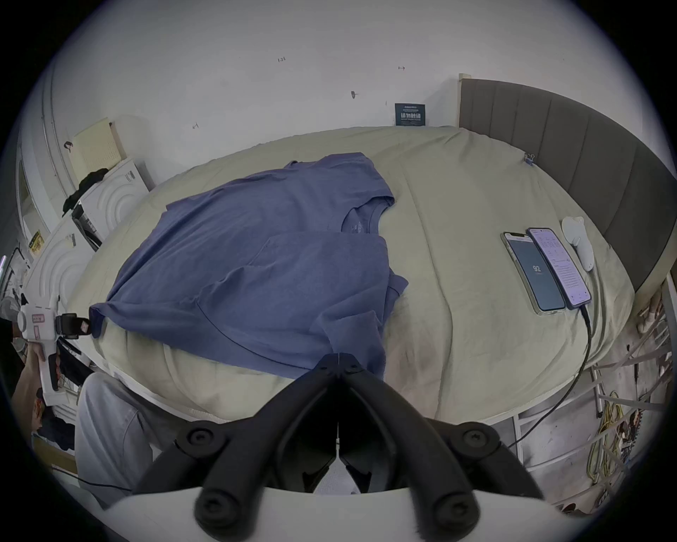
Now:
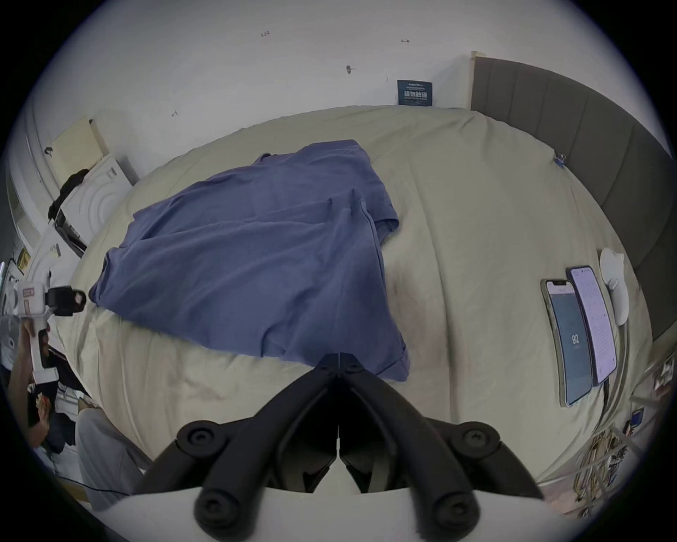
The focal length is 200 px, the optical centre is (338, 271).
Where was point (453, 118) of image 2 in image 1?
[441, 134]
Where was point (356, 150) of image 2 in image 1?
[364, 158]
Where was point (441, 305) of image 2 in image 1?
[425, 241]
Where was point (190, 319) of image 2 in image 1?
[246, 258]
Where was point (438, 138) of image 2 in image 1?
[426, 150]
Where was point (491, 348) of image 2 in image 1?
[463, 264]
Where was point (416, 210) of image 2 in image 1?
[407, 194]
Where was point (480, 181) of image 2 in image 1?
[455, 177]
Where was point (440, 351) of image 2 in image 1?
[426, 263]
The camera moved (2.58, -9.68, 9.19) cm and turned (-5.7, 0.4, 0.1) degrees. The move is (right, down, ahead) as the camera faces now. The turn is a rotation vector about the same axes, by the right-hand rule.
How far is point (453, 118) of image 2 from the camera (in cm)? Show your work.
Same point in image 1: (441, 134)
Lens distortion: too large to triangulate
Depth by eye ≈ 44.1 cm
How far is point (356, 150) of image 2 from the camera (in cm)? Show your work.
Same point in image 1: (364, 158)
Lens distortion: too large to triangulate
Depth by eye ≈ 28.0 cm
